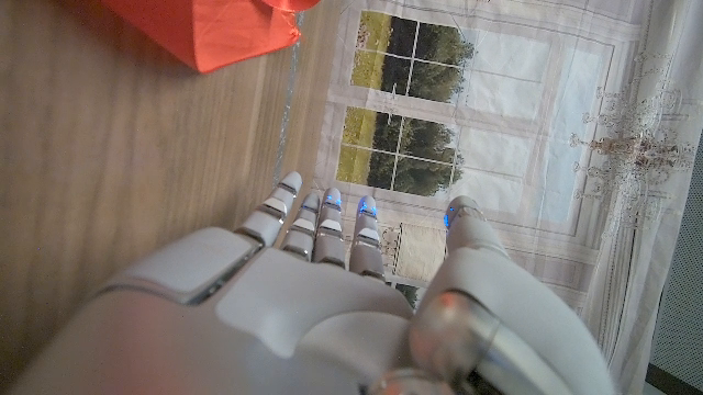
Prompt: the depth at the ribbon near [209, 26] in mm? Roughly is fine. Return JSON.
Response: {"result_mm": 128}

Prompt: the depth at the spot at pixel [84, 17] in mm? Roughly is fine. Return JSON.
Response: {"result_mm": 73}

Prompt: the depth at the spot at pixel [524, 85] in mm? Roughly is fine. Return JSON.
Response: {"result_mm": 533}

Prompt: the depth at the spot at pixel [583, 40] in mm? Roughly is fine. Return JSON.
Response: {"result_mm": 528}

